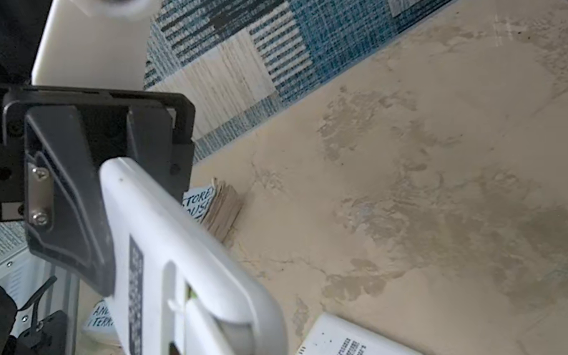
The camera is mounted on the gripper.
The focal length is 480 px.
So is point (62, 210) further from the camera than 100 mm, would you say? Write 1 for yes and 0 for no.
1

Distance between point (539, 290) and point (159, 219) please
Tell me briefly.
The real-world distance between point (539, 290) and point (159, 219) is approximately 339 mm.

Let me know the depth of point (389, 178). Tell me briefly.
From where the picture was taken, point (389, 178) is about 519 mm away.

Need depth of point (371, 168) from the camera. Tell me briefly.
In this image, the depth of point (371, 168) is roughly 543 mm.

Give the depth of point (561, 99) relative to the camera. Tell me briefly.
Seen from the camera, point (561, 99) lies at a depth of 498 mm.

